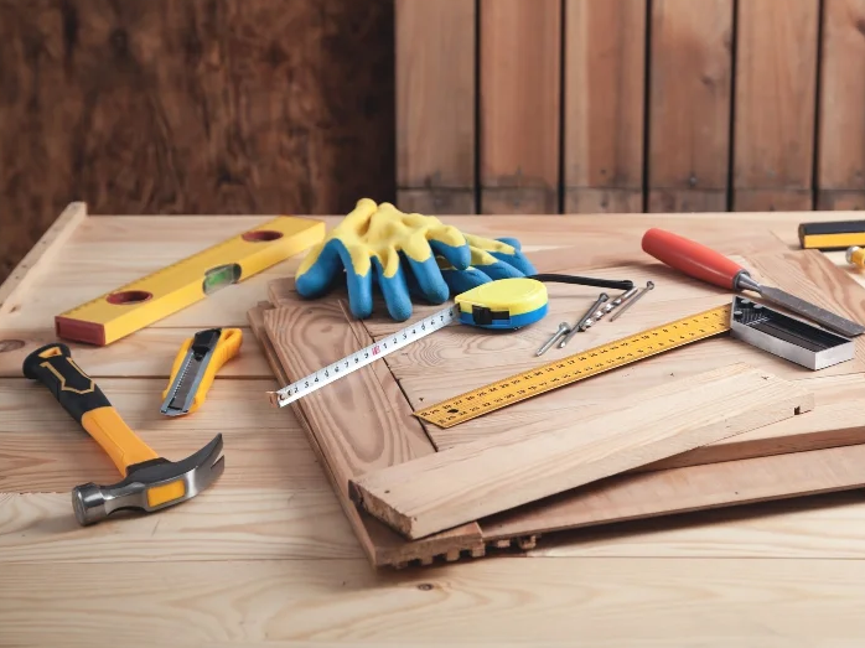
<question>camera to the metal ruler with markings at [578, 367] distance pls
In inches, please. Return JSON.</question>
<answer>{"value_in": 72}</answer>
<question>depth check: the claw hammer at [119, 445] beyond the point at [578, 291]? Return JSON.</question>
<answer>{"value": false}</answer>
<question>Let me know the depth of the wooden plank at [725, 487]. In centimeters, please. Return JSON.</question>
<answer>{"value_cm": 163}</answer>
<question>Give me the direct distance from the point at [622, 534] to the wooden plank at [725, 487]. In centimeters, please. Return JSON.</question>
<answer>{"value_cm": 10}</answer>
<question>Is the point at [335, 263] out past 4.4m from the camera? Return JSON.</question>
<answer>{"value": false}</answer>
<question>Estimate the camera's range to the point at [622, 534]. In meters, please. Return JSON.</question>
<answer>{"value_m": 1.60}</answer>
